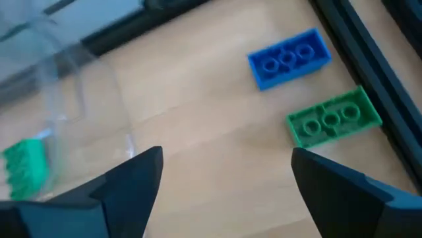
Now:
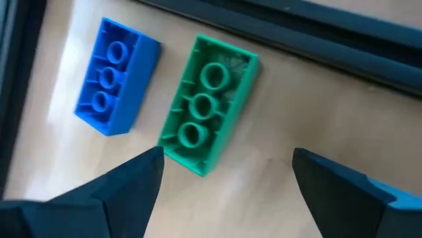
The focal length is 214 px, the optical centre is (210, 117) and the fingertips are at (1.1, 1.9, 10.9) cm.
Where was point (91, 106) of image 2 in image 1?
[260, 62]
